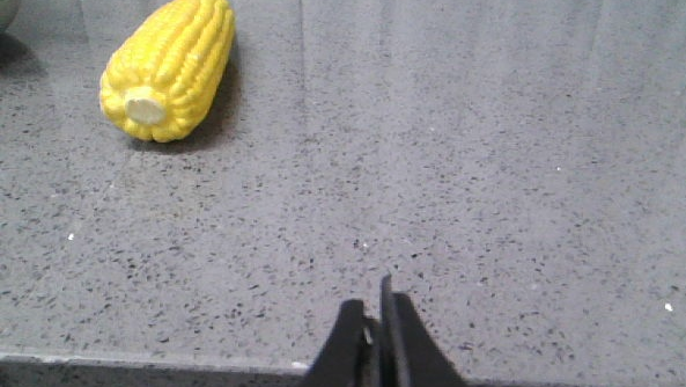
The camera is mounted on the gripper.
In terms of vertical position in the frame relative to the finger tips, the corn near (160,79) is further up.
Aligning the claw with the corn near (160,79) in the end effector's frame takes 3.9 inches to the left and 0.9 inches up.
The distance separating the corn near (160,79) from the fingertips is 7.6 inches.
